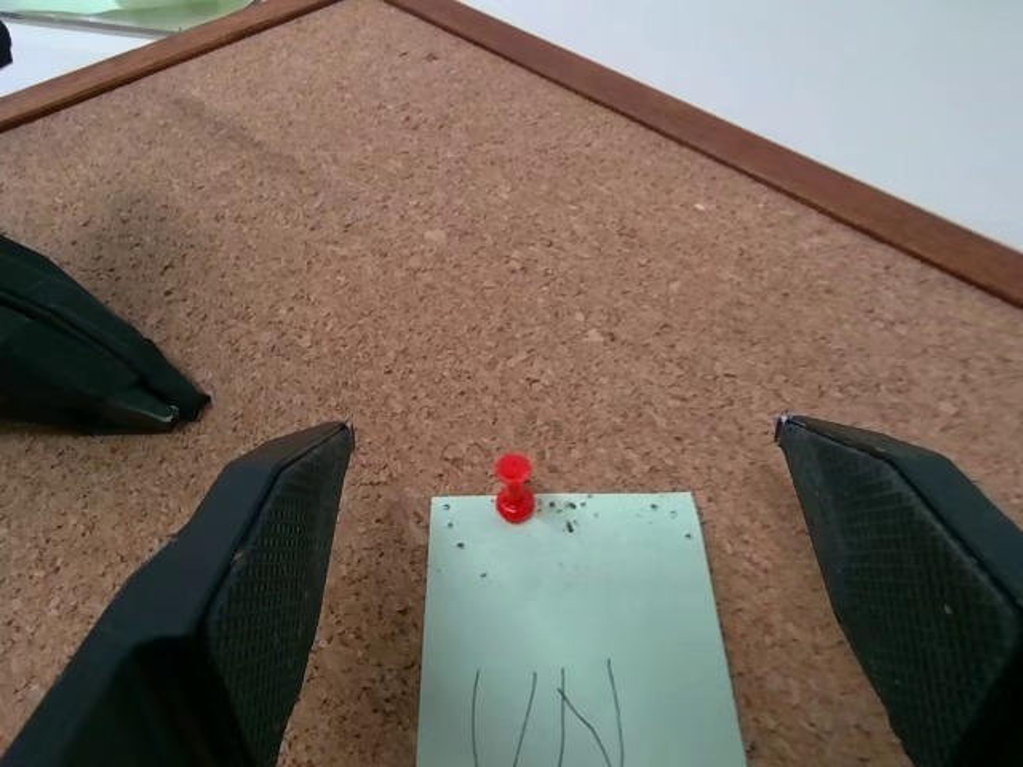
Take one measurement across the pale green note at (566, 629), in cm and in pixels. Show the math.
Actual size ≈ 5.0 cm
Edges: (424, 629), (720, 629)
Apparent size = 720 − 424 = 296 px
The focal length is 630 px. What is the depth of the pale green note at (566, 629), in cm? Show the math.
Depth = focal length × actual size ÷ apparent size = 630 × 5.0 ÷ 296 = 10.6 cm
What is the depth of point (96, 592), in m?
0.11
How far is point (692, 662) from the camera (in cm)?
10.2
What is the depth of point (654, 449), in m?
0.13
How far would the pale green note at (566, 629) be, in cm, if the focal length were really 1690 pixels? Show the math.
Depth = focal length × actual size ÷ apparent size = 1690 × 5.0 ÷ 296 = 28.5 cm
